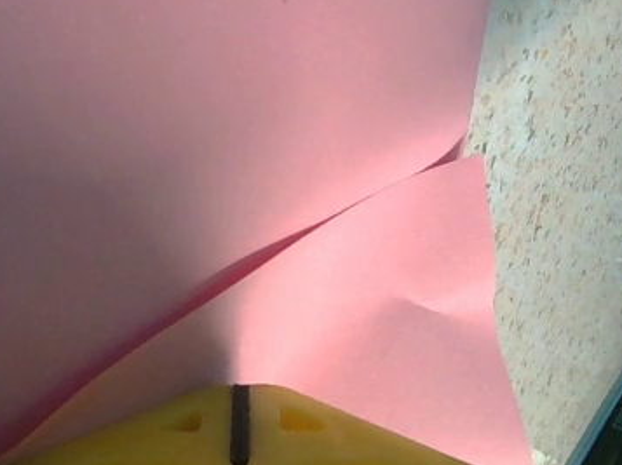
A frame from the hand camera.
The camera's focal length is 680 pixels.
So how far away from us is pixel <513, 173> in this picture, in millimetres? 155 millimetres
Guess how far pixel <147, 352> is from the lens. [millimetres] 78 millimetres
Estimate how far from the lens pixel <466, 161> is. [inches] 5 inches
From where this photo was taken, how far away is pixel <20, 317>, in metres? 0.06 metres
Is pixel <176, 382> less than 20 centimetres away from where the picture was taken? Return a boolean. true
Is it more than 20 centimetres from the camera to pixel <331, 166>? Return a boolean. false
